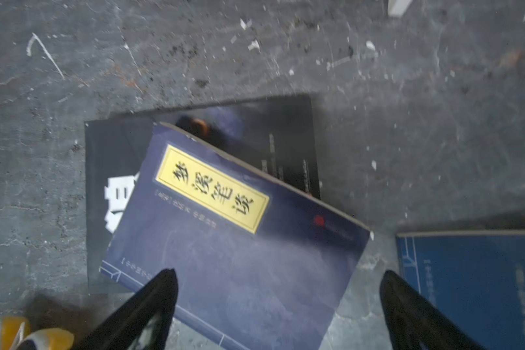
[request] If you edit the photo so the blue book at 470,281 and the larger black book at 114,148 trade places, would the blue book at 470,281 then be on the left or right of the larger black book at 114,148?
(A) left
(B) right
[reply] (A)
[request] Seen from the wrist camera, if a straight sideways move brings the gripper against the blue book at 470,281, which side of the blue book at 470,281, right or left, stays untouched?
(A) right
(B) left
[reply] (A)
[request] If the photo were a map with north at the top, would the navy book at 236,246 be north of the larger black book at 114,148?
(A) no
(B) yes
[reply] (A)
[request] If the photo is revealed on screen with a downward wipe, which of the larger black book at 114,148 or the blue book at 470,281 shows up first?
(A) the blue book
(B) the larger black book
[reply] (B)
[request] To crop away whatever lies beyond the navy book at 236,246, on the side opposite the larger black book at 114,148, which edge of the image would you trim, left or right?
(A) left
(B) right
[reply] (B)
